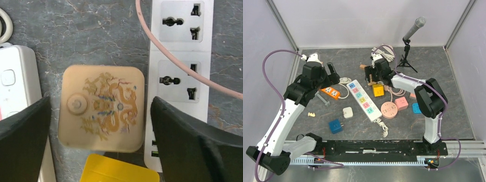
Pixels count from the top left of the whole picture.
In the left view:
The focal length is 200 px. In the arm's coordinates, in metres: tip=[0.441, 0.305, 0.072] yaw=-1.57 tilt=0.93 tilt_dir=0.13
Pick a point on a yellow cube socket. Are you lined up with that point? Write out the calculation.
Yellow cube socket: at (118, 175)
Spot straight below the gripper: (101, 100)
Offset right in the picture: about 0.012 m
Offset up in the picture: about -0.059 m
Picture right, in the arm's axes = (cos(yaw), sin(yaw)) = (cos(-1.57), sin(-1.57)) = (0.001, -1.000)
Picture up, in the arm's axes = (-sin(yaw), cos(yaw)) = (1.000, 0.001)
Move = offset right * picture right + offset up * picture up = 0.012 * (0.001, -1.000) + (-0.059) * (1.000, 0.001) = (-0.059, -0.012) m
Goal = tip + move = (0.441, 0.305) + (-0.059, -0.012) = (0.382, 0.293) m
Length of the move = sqrt((-0.059)^2 + (-0.012)^2) = 0.060 m
Lined up (within 0.02 m)? 0.060 >= 0.02, so no
